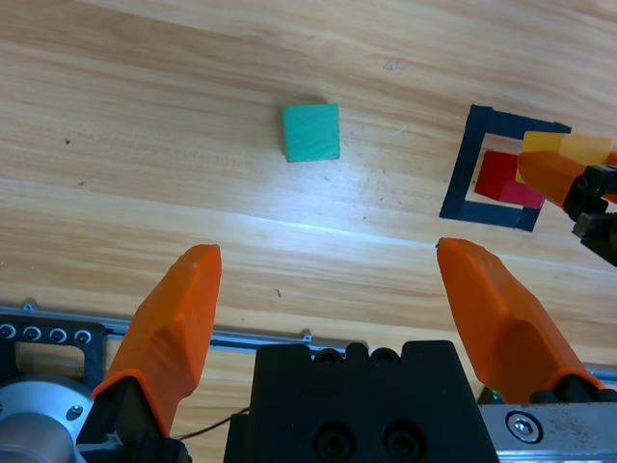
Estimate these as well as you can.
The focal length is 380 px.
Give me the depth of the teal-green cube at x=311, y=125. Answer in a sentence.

The teal-green cube at x=311, y=125 has a depth from the camera of 27.9 centimeters.

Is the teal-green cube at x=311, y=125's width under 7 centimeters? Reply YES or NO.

YES

